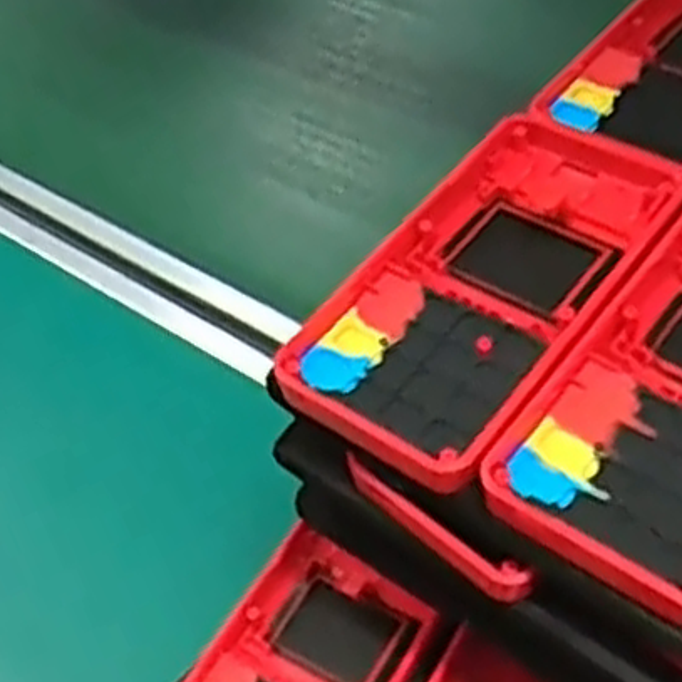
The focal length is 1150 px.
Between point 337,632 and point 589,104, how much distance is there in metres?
0.209

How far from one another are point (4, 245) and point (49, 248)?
2.5cm

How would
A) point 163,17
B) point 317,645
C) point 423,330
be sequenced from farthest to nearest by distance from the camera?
1. point 163,17
2. point 317,645
3. point 423,330

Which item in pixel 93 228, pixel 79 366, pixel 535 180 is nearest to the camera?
pixel 535 180

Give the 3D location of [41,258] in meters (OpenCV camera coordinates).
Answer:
(-0.165, -0.045, 0.626)

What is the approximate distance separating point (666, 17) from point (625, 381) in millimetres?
189

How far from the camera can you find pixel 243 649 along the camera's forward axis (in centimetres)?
40.2

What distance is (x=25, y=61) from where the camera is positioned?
110.0 cm

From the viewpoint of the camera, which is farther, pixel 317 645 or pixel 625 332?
pixel 317 645

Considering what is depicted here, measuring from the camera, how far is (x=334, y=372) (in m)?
0.311

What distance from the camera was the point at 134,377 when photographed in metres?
0.592

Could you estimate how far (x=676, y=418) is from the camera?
0.291m

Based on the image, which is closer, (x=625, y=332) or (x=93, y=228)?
(x=625, y=332)

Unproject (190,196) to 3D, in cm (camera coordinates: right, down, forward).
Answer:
(-16.9, -16.2, 128.0)

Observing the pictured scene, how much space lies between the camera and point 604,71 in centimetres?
39.7

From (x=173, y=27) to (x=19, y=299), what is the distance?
57.1cm

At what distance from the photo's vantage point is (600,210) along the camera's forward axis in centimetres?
34.4

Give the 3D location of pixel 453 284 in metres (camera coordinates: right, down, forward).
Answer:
(0.032, -0.017, 0.332)

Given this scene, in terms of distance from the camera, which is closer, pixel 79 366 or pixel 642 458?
pixel 642 458

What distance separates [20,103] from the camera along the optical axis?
1.159 meters

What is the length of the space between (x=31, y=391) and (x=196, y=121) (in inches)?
26.50

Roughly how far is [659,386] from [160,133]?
3.196 ft

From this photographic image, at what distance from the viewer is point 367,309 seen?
1.078 feet
